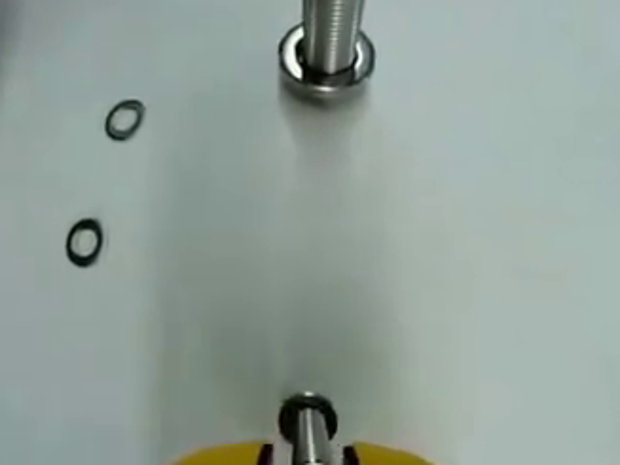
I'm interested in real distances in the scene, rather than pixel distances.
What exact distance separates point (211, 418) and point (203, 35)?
160 mm

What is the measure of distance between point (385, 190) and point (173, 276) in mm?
84

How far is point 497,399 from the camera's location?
130 mm

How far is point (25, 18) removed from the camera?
17.2 cm

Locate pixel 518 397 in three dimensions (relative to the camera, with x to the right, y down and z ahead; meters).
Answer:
(0.081, 0.061, 0.130)

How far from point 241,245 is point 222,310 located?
0.078ft

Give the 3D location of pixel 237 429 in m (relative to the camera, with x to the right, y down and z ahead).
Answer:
(-0.025, 0.069, 0.127)

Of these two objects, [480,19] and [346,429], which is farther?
[480,19]

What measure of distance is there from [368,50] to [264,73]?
44mm

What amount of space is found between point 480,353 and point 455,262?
0.035m

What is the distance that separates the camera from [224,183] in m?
0.147

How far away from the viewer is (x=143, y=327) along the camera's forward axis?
0.442ft

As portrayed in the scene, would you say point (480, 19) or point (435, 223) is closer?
point (435, 223)

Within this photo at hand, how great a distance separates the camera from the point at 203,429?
0.416ft

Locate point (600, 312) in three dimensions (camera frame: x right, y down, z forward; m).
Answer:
(0.125, 0.030, 0.137)

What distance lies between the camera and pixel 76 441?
0.124 metres

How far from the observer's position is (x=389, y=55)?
0.161 m

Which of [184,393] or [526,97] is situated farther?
[526,97]

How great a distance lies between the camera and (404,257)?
0.141 metres

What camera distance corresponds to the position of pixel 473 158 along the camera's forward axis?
15.1 cm

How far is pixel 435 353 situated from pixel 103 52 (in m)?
0.196
